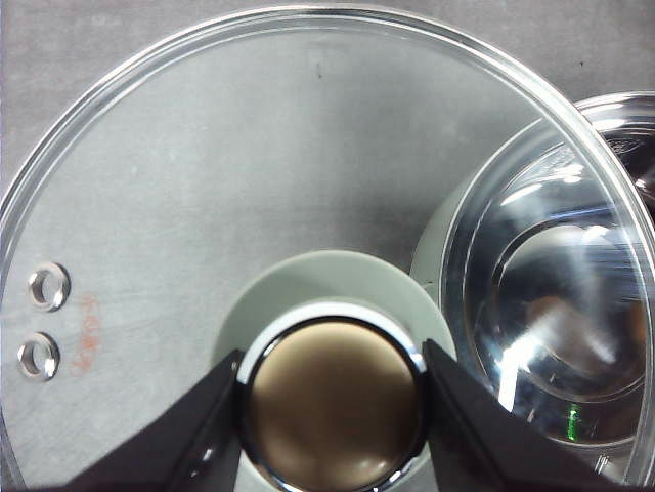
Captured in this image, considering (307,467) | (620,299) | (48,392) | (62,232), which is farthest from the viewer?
(62,232)

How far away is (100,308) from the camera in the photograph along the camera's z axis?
0.41m

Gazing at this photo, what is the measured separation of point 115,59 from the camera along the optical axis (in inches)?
17.77

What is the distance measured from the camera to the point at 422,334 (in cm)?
11.4

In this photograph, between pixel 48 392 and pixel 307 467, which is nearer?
pixel 307 467

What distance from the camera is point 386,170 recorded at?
0.41 meters

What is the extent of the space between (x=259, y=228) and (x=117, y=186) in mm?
139

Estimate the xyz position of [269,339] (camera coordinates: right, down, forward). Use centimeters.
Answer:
(-1.3, 1.8, 8.7)

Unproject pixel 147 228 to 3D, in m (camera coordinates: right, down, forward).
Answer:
(-0.173, -0.016, 0.419)

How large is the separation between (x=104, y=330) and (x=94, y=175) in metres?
0.14

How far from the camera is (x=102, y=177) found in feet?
1.41

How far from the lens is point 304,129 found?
42.7 centimetres

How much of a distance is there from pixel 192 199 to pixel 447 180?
0.23m

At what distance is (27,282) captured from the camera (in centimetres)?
41.5

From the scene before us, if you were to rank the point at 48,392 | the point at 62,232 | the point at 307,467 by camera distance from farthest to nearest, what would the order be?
1. the point at 62,232
2. the point at 48,392
3. the point at 307,467

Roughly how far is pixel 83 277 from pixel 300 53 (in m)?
0.28

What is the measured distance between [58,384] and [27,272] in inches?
4.13

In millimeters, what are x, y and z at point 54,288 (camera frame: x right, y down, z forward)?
(-252, 38, 413)

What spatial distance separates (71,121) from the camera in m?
0.15

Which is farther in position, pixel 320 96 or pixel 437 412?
pixel 320 96

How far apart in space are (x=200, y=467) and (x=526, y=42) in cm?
46.0

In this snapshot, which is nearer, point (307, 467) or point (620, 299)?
point (307, 467)

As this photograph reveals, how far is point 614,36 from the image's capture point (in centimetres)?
42.3
